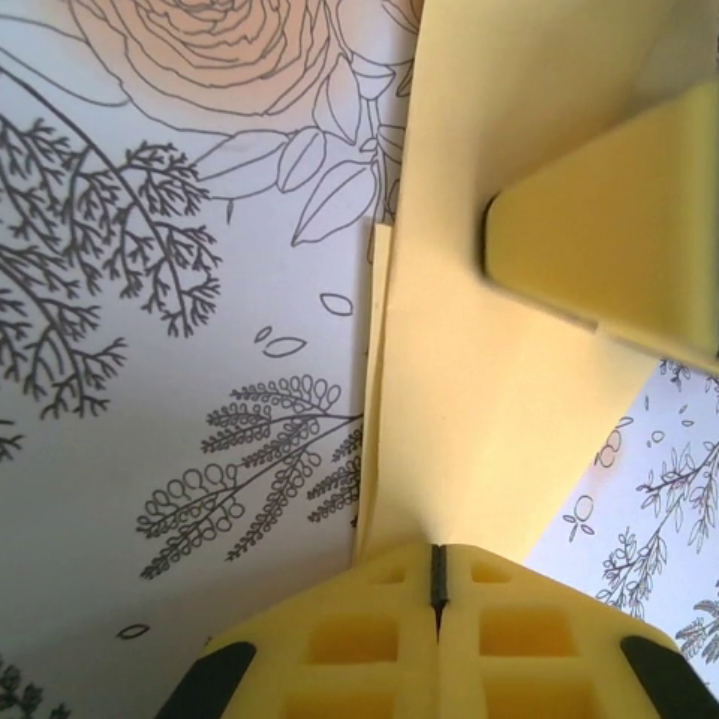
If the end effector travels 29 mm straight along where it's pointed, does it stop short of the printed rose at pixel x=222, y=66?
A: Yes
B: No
B
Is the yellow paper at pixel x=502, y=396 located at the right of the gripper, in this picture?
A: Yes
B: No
A
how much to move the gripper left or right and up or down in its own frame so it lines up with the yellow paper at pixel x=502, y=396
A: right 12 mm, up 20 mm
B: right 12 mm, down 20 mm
A
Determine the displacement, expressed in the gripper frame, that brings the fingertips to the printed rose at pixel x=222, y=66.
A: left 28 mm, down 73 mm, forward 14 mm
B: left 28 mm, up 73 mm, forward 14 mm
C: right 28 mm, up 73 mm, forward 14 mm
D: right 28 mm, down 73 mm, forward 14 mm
B
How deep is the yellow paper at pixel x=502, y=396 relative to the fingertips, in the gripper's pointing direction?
22 mm
